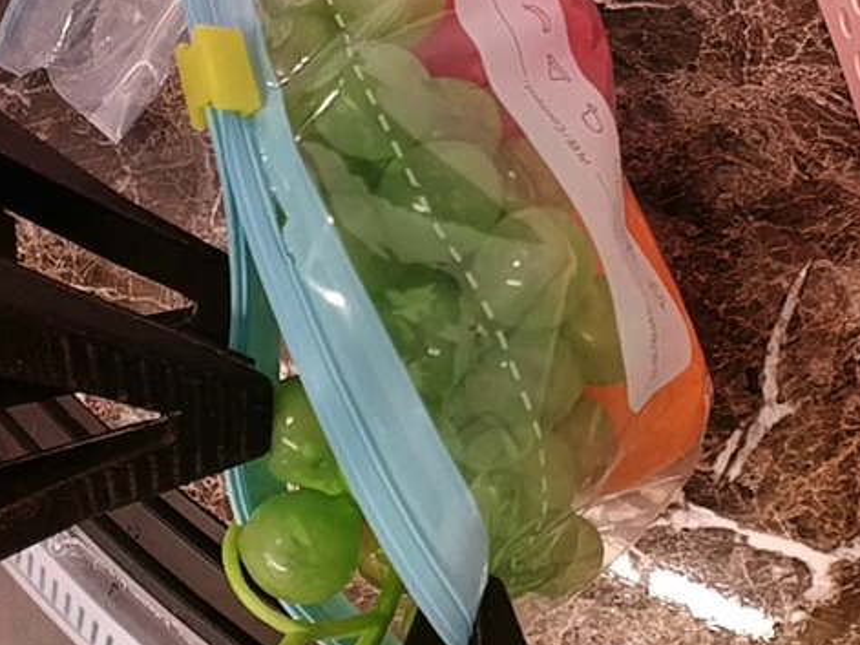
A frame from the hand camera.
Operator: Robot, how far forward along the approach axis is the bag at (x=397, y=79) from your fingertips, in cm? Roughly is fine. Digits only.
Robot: 3
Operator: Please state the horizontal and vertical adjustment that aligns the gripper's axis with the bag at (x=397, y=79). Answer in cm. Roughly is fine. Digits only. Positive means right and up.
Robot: -1, 8
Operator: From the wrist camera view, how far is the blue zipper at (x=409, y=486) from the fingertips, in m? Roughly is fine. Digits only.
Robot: 0.04
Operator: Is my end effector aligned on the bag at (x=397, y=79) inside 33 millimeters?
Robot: No.
